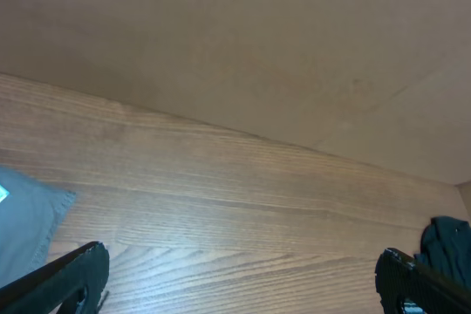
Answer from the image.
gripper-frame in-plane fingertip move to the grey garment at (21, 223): Left: 25.7 cm; down: 13.8 cm
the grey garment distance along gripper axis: 18.5 cm
